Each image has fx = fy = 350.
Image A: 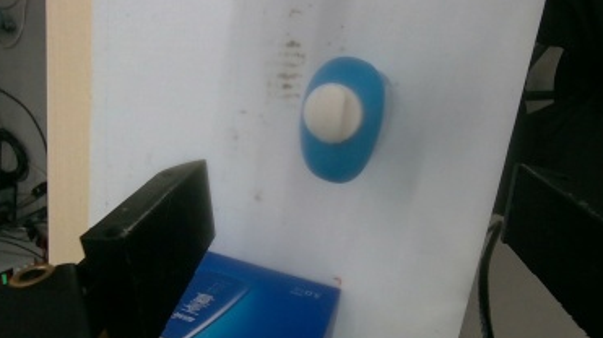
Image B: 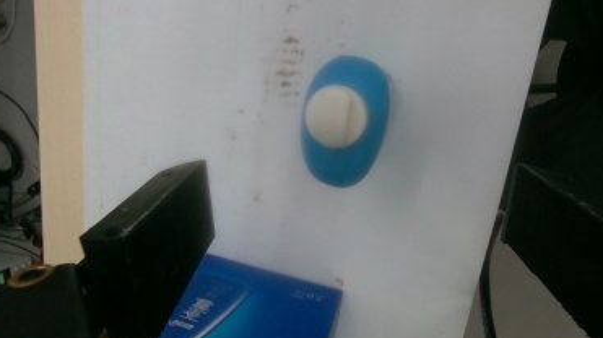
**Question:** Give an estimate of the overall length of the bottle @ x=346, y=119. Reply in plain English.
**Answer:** That's around 8.2 centimeters.

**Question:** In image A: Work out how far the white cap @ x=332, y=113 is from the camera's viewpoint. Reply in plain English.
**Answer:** Roughly 19.3 centimeters from the viewpoint.

